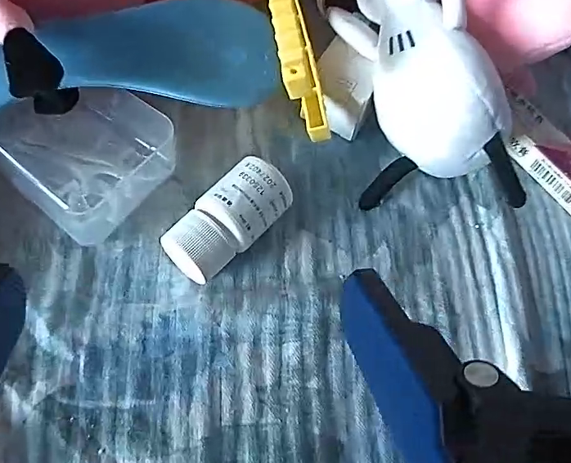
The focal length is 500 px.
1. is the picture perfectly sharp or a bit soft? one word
soft
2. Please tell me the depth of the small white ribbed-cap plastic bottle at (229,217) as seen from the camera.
Around 186 millimeters
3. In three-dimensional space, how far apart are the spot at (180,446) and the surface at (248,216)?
Around 89 millimeters
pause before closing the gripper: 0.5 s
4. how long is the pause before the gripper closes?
0.5 s
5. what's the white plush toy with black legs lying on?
it's lying on the streaky blue-grey surface.
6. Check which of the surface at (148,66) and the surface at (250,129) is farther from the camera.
The surface at (250,129)
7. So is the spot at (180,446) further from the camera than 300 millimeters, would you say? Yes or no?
No
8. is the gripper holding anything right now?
no, the gripper isn't holding anything.
